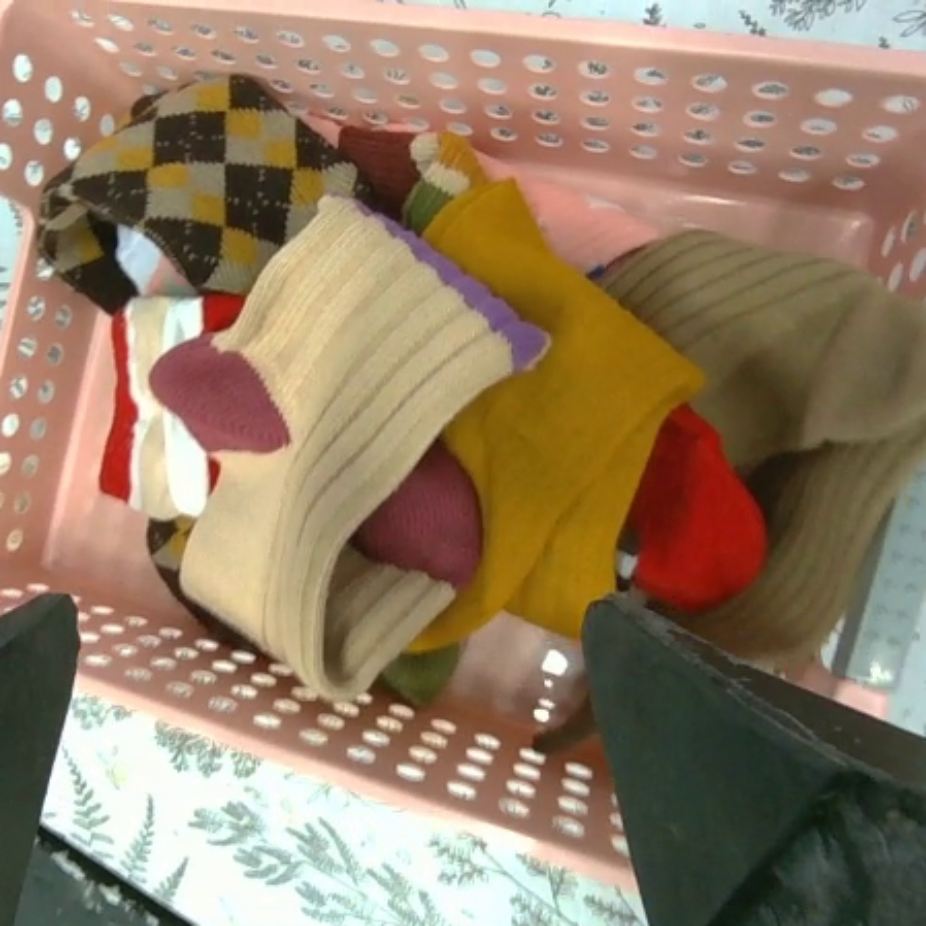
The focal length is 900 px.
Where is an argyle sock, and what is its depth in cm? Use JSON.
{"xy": [207, 176], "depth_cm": 27.4}
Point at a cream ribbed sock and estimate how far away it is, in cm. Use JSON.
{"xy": [357, 370], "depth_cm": 23.8}
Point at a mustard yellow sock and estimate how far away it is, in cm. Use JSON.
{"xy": [576, 413], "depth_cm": 23.3}
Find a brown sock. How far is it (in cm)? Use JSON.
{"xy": [792, 392], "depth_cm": 23.1}
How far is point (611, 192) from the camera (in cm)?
29.9
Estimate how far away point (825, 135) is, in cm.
23.8
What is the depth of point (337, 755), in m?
0.250
